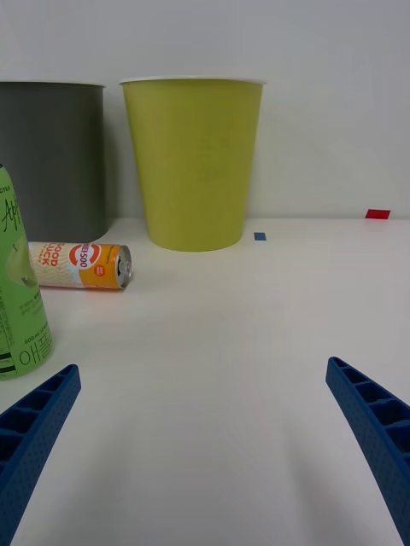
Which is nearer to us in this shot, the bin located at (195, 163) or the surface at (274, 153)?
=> bin located at (195, 163)
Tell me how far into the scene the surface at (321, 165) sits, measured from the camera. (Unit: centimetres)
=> 61.2
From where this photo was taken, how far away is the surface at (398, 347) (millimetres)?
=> 308
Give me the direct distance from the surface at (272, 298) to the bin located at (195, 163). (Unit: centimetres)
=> 20.5
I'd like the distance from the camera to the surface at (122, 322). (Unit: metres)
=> 0.345
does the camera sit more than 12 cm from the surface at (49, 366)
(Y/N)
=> Y.
